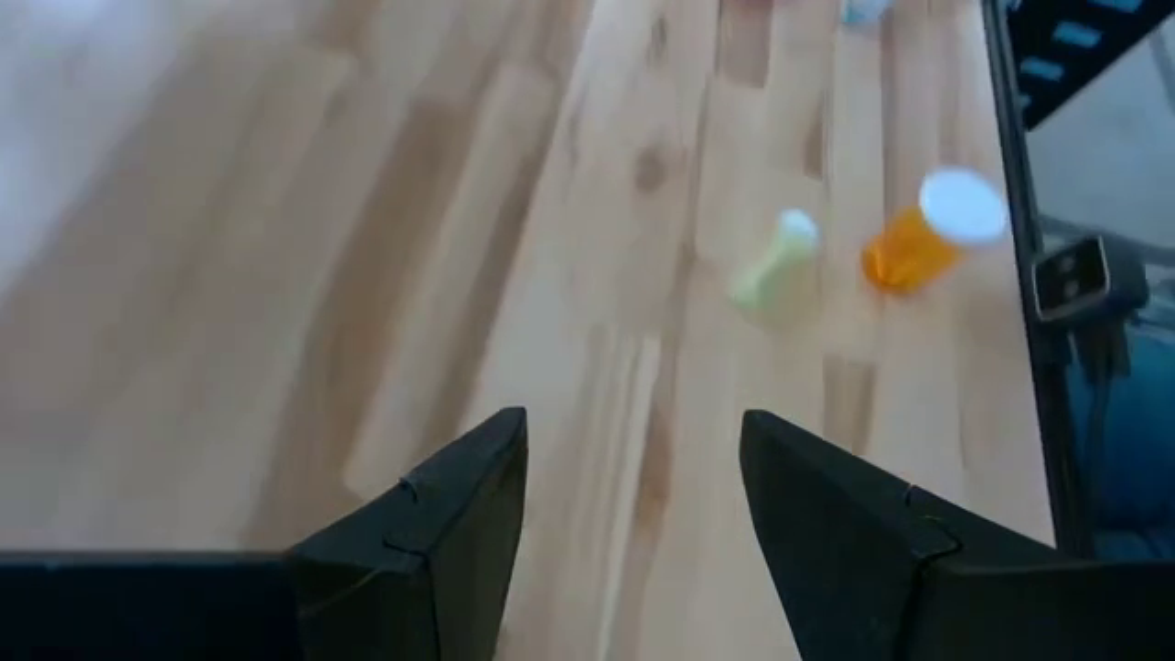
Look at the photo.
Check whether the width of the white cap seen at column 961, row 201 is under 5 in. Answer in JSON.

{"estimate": true}

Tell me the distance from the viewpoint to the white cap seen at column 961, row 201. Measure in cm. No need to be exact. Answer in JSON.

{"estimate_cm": 31}

